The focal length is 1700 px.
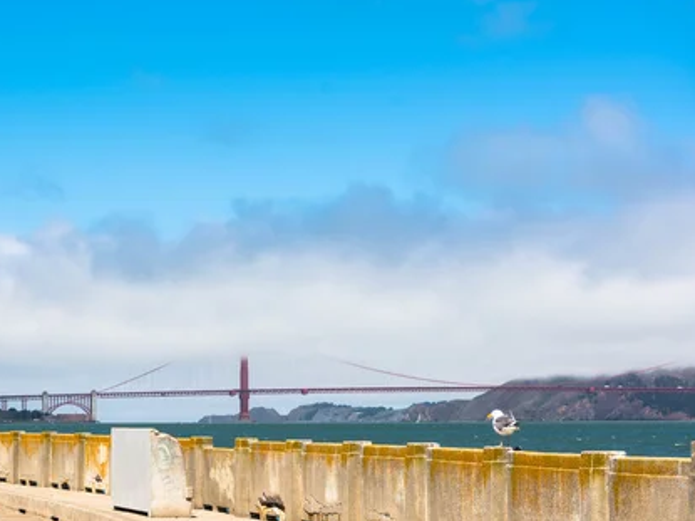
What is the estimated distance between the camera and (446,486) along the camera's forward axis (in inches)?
699

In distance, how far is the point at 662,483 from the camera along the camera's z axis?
13526 mm

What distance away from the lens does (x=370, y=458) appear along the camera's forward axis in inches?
783

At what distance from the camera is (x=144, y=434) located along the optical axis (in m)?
23.8

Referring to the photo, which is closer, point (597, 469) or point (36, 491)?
point (597, 469)

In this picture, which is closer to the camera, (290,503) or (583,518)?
(583,518)

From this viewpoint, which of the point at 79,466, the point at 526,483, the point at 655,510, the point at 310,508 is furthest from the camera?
the point at 79,466

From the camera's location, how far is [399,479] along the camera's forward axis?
1896cm

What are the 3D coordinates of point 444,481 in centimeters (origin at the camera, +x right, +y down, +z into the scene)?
(102, 231, 1781)

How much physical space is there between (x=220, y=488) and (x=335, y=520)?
15.4 ft

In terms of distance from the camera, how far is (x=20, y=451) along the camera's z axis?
3496cm

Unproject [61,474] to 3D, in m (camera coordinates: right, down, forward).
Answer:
(-5.49, 4.11, 32.46)

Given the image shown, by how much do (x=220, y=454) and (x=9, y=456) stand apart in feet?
37.6

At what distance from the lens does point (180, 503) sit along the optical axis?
23439mm

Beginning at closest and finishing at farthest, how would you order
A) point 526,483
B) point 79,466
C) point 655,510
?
point 655,510 < point 526,483 < point 79,466

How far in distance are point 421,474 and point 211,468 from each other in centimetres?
817

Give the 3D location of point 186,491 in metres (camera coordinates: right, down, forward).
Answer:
(-2.25, 3.23, 23.72)

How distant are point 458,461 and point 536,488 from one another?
1899 millimetres

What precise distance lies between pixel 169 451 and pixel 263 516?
62.1 inches

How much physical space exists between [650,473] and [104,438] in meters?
18.2

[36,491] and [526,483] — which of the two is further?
[36,491]

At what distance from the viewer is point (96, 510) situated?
80.5 feet

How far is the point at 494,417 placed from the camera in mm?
28242
